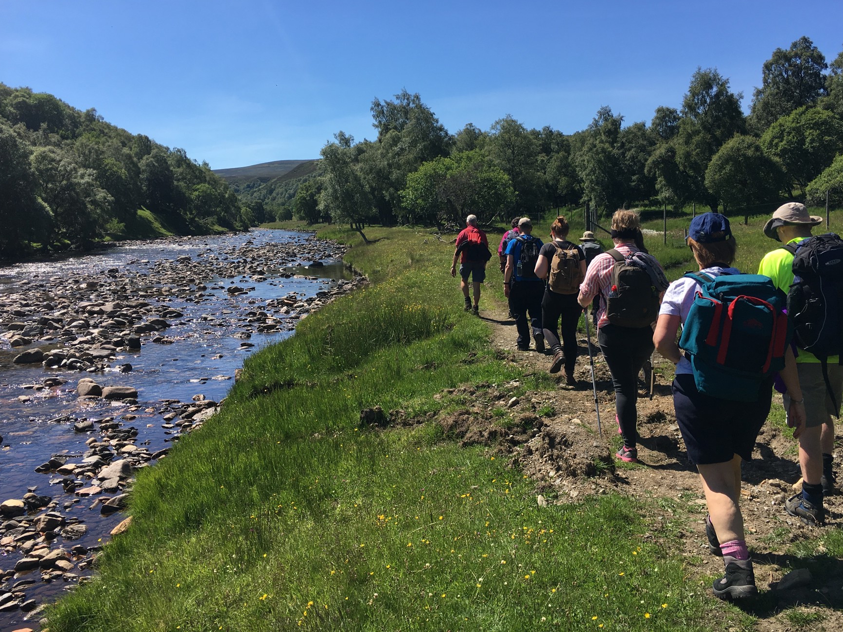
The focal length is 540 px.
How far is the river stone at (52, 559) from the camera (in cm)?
744.1
